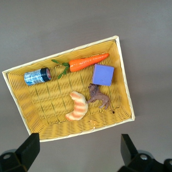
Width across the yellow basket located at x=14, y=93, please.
382 mm.
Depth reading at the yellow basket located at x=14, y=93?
470 mm.
